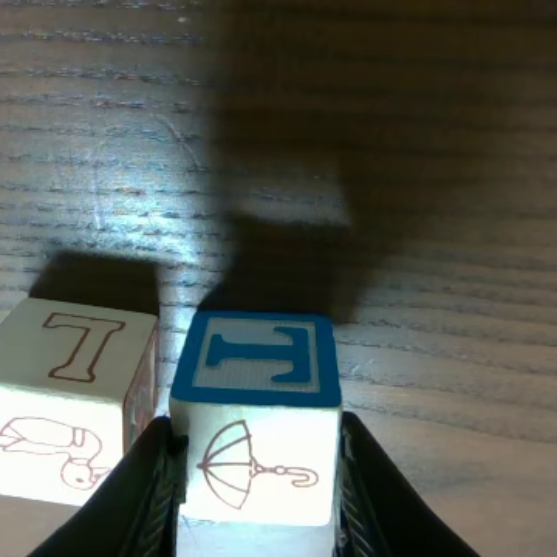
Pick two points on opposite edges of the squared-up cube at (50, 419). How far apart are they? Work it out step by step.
Real span: about 3.9 cm
Endpoints: (39, 498), (67, 303)
Span in pixels = sqrt((67 - 39)^2 + (498 - 303)^2) = 197 px
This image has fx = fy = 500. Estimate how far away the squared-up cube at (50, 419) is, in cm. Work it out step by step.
Depth = focal length * real span / span in pixels = 500 * 3.9 / 197 = 9.9 cm
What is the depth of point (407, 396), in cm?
11.8
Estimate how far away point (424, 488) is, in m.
0.13
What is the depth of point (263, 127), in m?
0.09
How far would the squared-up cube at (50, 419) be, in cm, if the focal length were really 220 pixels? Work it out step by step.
Depth = focal length * real span / span in pixels = 220 * 3.9 / 197 = 4.4 cm
